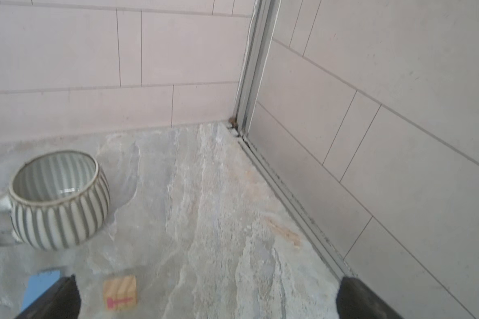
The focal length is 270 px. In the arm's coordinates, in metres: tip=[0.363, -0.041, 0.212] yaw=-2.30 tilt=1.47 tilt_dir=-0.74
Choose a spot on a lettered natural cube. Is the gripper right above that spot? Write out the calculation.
Lettered natural cube: at (120, 291)
Where the gripper would land: below the image
Error right in the image: about -0.061 m
Error up in the image: about 0.094 m
Image right, in the arm's axes = (cos(yaw), sin(yaw)) = (cos(-2.30), sin(-2.30)) = (-0.666, -0.746)
Image up, in the arm's axes = (-sin(yaw), cos(yaw)) = (0.746, -0.666)
Move = error right * image right + error up * image up = -0.061 * (-0.666, -0.746) + 0.094 * (0.746, -0.666) = (0.111, -0.017) m
Goal = tip + move = (0.363, -0.041) + (0.111, -0.017) = (0.474, -0.058) m
Length of the move = sqrt(0.111^2 + (-0.017)^2) = 0.112 m
Lined up (within 0.02 m)? 0.112 >= 0.02, so no
